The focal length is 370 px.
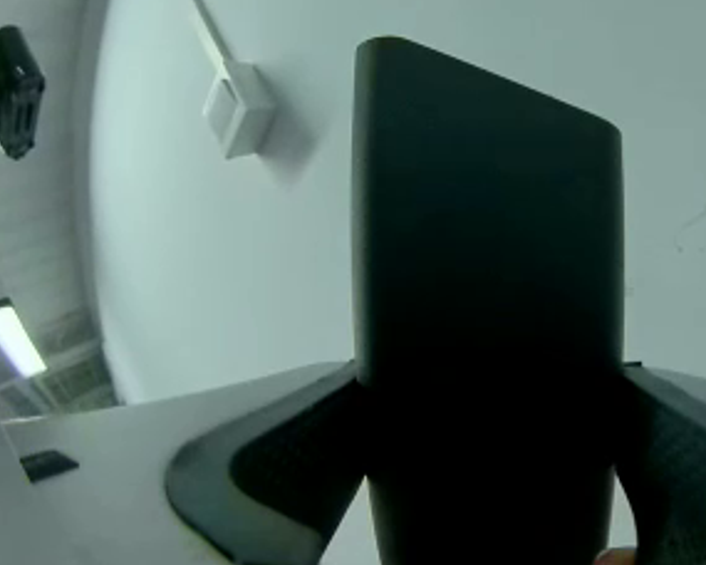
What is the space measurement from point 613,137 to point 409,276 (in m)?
0.07

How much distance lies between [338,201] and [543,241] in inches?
13.41

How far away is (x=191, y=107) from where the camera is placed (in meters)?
0.60

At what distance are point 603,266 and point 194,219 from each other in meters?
0.73

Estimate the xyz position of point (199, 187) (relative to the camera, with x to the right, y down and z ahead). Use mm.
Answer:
(-270, -151, 660)

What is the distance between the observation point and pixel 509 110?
8.4cm

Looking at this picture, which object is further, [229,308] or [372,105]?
[229,308]

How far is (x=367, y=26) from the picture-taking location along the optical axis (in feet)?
0.99

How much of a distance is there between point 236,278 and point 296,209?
0.24 m

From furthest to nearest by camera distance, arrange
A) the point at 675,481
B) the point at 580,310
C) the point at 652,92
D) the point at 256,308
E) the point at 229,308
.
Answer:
the point at 229,308, the point at 256,308, the point at 652,92, the point at 580,310, the point at 675,481

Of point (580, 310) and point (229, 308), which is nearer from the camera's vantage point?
point (580, 310)

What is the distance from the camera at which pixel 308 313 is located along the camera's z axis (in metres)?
0.54

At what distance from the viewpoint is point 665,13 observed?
134 millimetres

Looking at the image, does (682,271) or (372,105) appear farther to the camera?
(682,271)

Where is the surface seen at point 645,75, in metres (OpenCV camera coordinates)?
(0.179, -0.126, 0.161)

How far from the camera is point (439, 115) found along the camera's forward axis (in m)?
0.09

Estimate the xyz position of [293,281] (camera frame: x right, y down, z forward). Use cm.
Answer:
(-7.9, -0.1, 53.6)

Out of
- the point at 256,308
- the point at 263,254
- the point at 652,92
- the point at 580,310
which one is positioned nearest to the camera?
the point at 580,310

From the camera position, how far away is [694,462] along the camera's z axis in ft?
0.18

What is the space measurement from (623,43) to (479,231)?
20.5 centimetres

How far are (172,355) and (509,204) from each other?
129.5 cm

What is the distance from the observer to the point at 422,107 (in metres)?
0.09

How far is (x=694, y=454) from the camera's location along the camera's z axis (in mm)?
56
